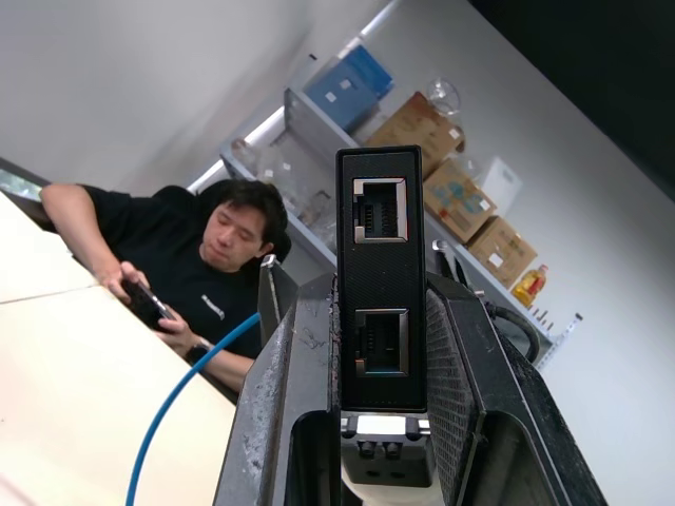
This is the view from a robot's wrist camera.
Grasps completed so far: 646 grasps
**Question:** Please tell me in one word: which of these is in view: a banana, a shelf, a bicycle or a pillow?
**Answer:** Shelf

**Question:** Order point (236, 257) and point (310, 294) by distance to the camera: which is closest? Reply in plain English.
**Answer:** Looks like point (310, 294).

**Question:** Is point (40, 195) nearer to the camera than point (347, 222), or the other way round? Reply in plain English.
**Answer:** That's point (347, 222).

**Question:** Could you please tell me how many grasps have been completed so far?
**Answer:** 646 grasps have been completed so far.

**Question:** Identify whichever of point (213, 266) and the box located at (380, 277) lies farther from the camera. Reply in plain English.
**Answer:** Point (213, 266) is deeper.

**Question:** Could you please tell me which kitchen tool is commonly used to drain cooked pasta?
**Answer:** A colander

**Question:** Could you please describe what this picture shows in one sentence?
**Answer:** A gripper holds a black device with two network-style ports, while a man in dark clothing sits at a pale table with a handheld device, near shelves of boxes.

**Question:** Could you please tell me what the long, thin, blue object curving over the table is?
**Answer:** A blue cable

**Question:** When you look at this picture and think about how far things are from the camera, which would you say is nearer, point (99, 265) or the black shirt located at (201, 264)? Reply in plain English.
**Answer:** Closer: point (99, 265)

